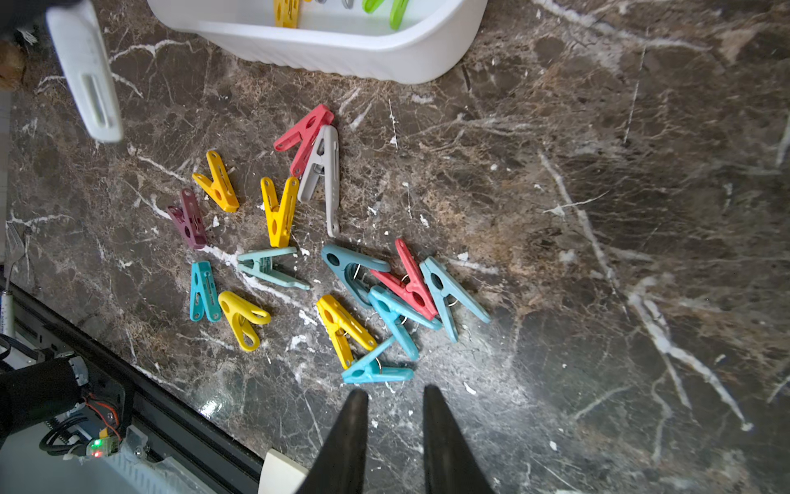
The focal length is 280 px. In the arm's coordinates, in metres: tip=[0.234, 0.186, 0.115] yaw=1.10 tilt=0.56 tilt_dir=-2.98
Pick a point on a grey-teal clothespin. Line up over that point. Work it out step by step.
Grey-teal clothespin: pixel (391, 306)
Going straight down, the gripper lands at: (445, 324)
Error right in the picture ≈ -0.038 m
Error up in the picture ≈ 0.009 m
Picture right, in the arm's axes = (cos(yaw), sin(yaw)) = (cos(1.10), sin(1.10)) = (0.454, 0.891)
Picture up, in the arm's axes = (-sin(yaw), cos(yaw)) = (-0.891, 0.454)
Move = error right × picture right + error up × picture up = -0.038 × (0.454, 0.891) + 0.009 × (-0.891, 0.454) = (-0.025, -0.030) m
Target = tip + move = (0.234, 0.186) + (-0.025, -0.030) = (0.209, 0.156) m
Length of the move = √((-0.025)² + (-0.030)²) = 0.039 m
Lined up before moving (within 0.02 m)? 0.039 ≥ 0.02, so no
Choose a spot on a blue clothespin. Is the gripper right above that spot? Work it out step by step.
Blue clothespin: pixel (442, 285)
Going straight down, the gripper lands at: (445, 324)
Error right in the picture ≈ -0.003 m
Error up in the picture ≈ 0.023 m
Picture right, in the arm's axes = (cos(yaw), sin(yaw)) = (cos(1.10), sin(1.10)) = (0.454, 0.891)
Picture up, in the arm's axes = (-sin(yaw), cos(yaw)) = (-0.891, 0.454)
Move = error right × picture right + error up × picture up = -0.003 × (0.454, 0.891) + 0.023 × (-0.891, 0.454) = (-0.022, 0.008) m
Target = tip + move = (0.234, 0.186) + (-0.022, 0.008) = (0.212, 0.194) m
Length of the move = √((-0.022)² + 0.008²) = 0.023 m
Lined up (within 0.02 m)? 0.023 ≥ 0.02, so no
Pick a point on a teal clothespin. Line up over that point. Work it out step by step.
Teal clothespin: pixel (204, 304)
Going straight down, the gripper lands at: (445, 324)
Error right in the picture ≈ -0.228 m
Error up in the picture ≈ -0.006 m (as if seen from straight overhead; perspective puts the point's pixel above the landing spot)
Picture right, in the arm's axes = (cos(yaw), sin(yaw)) = (cos(1.10), sin(1.10)) = (0.454, 0.891)
Picture up, in the arm's axes = (-sin(yaw), cos(yaw)) = (-0.891, 0.454)
Move = error right × picture right + error up × picture up = -0.228 × (0.454, 0.891) + (-0.006) × (-0.891, 0.454) = (-0.098, -0.206) m
Target = tip + move = (0.234, 0.186) + (-0.098, -0.206) = (0.136, -0.020) m
Length of the move = √((-0.098)² + (-0.206)²) = 0.228 m
Lined up before moving (within 0.02 m)? 0.228 ≥ 0.02, so no
